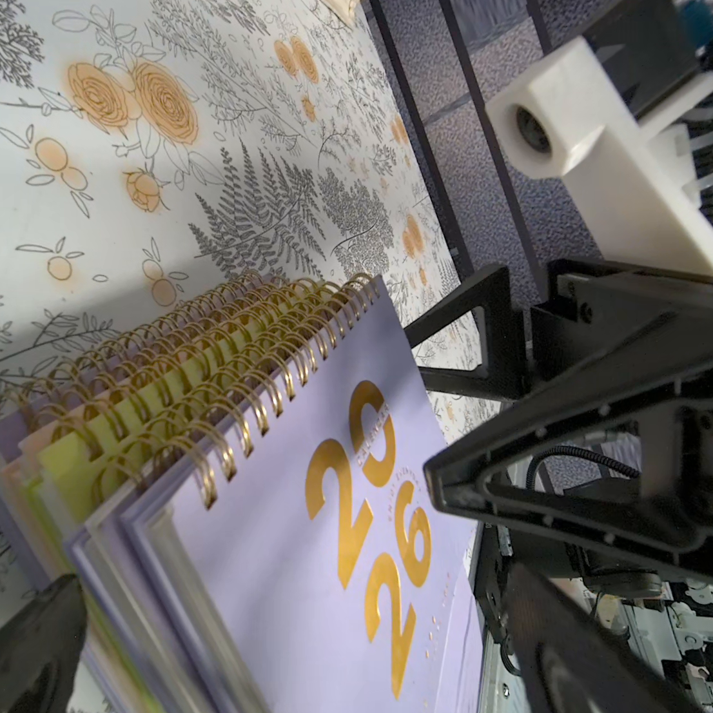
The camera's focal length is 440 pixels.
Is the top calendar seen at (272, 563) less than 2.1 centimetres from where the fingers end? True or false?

true

